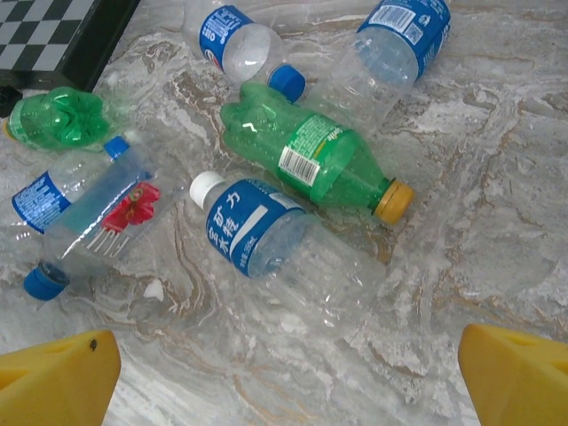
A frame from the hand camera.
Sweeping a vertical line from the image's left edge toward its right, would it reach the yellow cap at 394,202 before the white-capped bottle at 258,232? no
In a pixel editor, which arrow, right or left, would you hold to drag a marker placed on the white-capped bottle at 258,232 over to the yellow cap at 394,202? right
